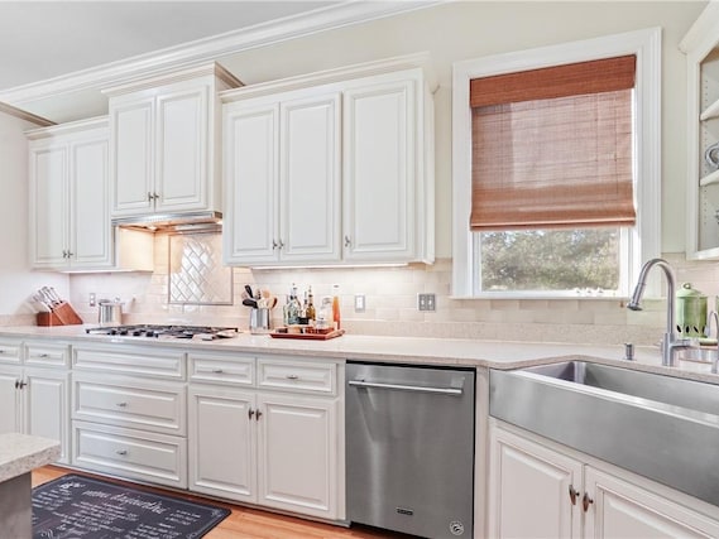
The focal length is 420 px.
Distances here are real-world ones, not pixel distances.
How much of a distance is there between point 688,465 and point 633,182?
1648mm

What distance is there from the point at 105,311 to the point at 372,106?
2.59m

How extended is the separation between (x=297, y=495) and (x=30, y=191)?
3167mm

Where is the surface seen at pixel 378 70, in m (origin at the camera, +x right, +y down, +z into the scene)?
(0.11, -1.13, 2.39)

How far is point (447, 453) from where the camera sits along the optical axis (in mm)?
1864

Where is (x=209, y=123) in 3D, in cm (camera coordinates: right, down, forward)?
(-95, -93, 271)

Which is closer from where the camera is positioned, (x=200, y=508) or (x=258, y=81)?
(x=200, y=508)

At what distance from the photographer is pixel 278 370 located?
7.16 feet

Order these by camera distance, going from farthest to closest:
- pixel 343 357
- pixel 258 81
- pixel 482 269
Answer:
pixel 258 81 > pixel 482 269 > pixel 343 357

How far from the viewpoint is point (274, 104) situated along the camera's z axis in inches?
103

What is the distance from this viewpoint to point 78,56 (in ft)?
11.1

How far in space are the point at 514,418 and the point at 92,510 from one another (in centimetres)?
224

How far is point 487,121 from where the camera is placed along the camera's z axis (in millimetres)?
2509

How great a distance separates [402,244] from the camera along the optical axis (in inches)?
91.6

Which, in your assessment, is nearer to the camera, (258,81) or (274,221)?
(274,221)

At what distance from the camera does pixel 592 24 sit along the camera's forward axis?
231 centimetres

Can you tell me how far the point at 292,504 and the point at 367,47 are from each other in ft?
9.11

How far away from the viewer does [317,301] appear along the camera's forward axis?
2.84 m

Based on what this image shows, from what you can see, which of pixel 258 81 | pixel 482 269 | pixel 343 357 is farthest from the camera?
pixel 258 81

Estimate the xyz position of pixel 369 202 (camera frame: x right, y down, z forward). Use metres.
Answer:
(0.06, -0.38, 2.40)

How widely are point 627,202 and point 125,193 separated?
3134mm

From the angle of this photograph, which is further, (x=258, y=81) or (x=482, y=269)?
(x=258, y=81)

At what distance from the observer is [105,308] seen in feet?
11.0
